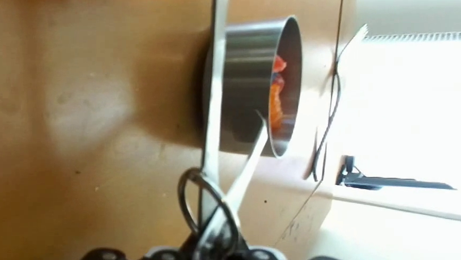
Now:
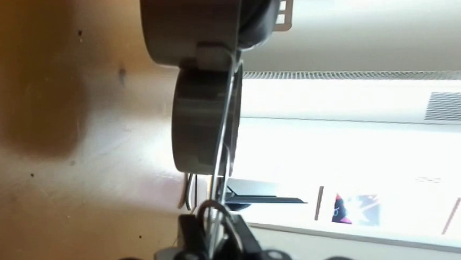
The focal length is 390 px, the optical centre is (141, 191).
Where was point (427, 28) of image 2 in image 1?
out of view
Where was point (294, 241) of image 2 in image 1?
[439, 227]
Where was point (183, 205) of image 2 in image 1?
[309, 176]
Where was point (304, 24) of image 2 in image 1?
out of view
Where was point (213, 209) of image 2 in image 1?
moved
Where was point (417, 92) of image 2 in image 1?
out of view
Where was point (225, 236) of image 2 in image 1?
moved
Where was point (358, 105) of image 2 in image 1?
out of view
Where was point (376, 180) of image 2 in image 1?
out of view
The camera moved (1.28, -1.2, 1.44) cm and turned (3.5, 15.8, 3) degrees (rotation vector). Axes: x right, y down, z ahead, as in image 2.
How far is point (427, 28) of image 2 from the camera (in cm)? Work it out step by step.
In image 1: out of view, so can't triangulate
Depth by eye: about 186.8 cm
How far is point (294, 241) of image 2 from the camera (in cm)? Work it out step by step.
In image 1: (439, 227)
Lens distortion: small
With the camera's turn undone = (439, 227) rotated by (-3.5, -15.8, -3) degrees = (298, 233)
Disparity in y = 233 - 241 = -8 px, too small to triangulate
Depth by eye: about 69.2 cm
